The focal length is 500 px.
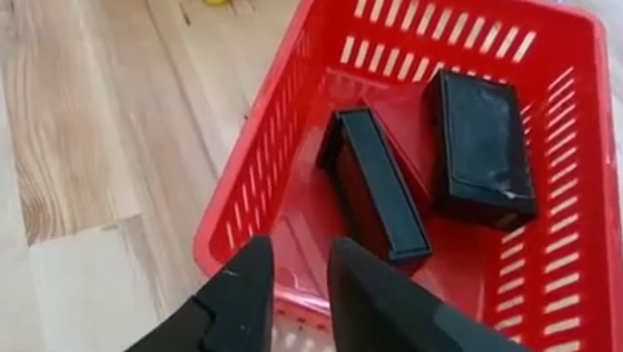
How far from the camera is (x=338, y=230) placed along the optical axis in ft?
0.657

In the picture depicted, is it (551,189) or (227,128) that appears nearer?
(551,189)

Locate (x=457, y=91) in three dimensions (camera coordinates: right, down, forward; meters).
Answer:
(0.057, -0.034, 0.207)

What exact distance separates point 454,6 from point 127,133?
147 mm

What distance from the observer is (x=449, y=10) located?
0.701ft

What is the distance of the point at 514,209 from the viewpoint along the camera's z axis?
18.5 centimetres

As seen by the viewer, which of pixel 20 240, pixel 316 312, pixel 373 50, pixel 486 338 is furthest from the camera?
pixel 373 50

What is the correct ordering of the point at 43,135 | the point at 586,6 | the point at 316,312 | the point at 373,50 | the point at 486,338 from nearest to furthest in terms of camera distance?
the point at 486,338, the point at 316,312, the point at 43,135, the point at 373,50, the point at 586,6

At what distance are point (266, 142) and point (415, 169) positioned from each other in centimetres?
6.5

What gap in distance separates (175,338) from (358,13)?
187 mm

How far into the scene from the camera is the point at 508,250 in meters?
0.196

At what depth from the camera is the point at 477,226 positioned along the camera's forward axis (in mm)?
209

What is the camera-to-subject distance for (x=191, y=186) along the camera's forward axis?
0.664 ft

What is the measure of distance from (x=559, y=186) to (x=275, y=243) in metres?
0.102

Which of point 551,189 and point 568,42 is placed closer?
point 551,189

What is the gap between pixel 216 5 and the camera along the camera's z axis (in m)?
0.263

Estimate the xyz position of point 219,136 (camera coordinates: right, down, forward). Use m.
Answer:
(-0.041, -0.017, 0.218)

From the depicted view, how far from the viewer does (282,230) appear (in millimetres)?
196

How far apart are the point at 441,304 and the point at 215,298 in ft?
0.110

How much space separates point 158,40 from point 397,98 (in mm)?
120

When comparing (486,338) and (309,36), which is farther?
(309,36)

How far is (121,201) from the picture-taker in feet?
0.632

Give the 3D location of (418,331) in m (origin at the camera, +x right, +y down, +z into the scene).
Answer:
(0.014, 0.020, 0.068)
